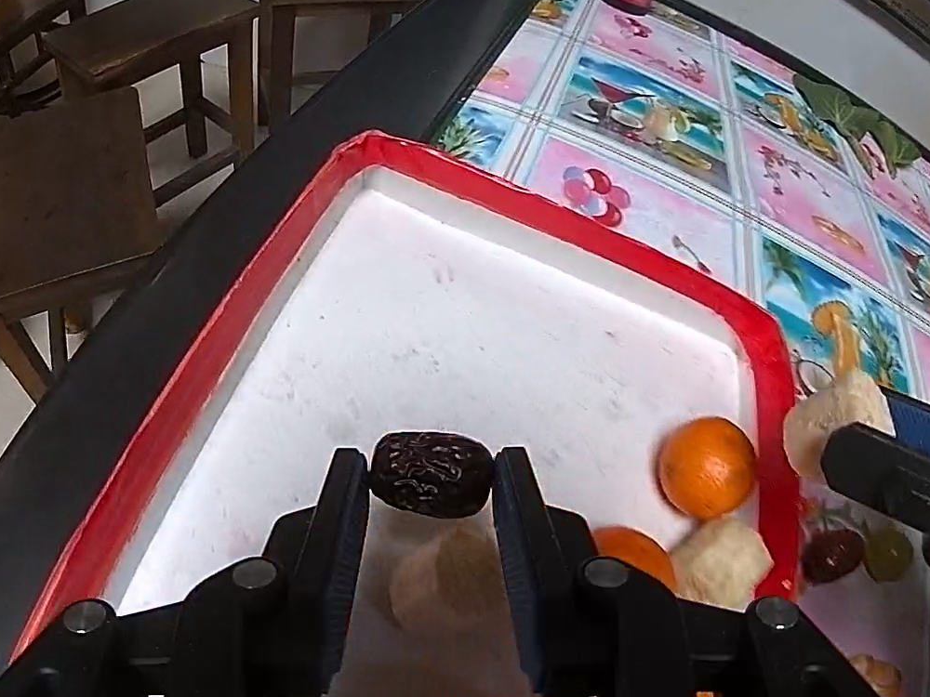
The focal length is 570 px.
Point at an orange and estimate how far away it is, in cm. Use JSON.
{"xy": [707, 461], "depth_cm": 17.0}
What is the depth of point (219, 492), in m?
0.16
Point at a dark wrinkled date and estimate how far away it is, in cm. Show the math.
Location: (428, 473)
Endpoints: (424, 514), (438, 432)
Apparent size = sqrt((438 - 424)^2 + (514 - 432)^2) = 83 px
Physical size ≈ 1.8 cm
Depth = focal length * physical size / apparent size = 570 * 1.8 / 83 = 12.4 cm
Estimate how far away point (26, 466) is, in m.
0.15
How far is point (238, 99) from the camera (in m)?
1.08
